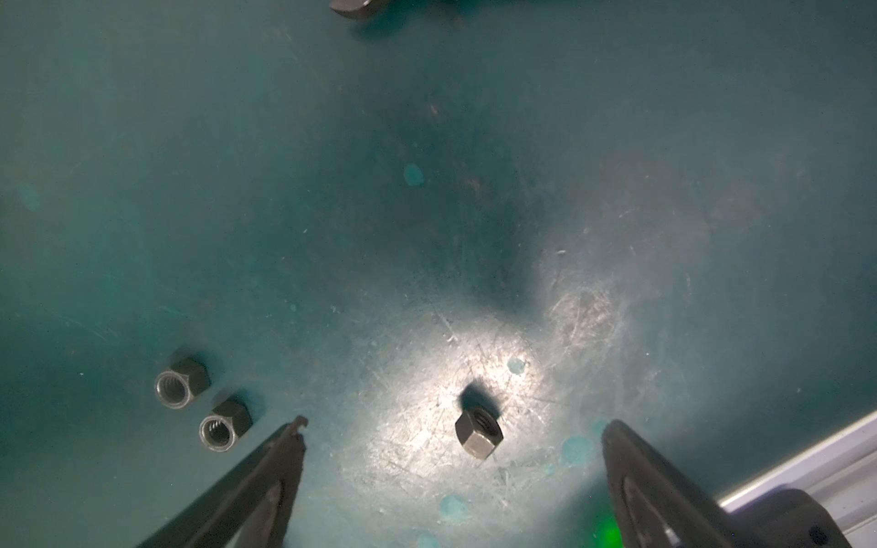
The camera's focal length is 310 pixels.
Prompt: Which vertical edge of the picture, left or right, is nearest to the black nut at (226,423)?
Response: left

Prompt: In the camera's view, which direction should the gripper travel to reach the black nut at (226,423), right or left?
Response: left

